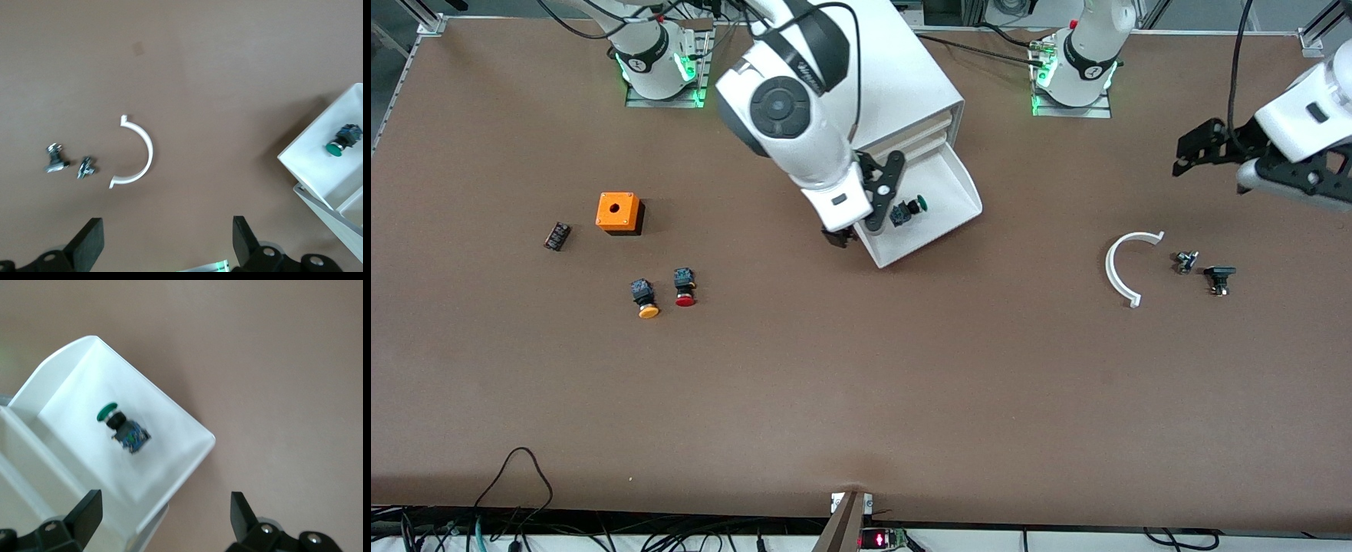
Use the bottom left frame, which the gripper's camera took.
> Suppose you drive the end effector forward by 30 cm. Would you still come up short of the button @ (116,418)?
No.
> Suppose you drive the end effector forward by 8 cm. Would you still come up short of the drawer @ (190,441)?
Yes.
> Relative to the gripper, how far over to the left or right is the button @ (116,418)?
Left by 8.5 cm.
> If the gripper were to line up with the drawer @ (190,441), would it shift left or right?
Right.
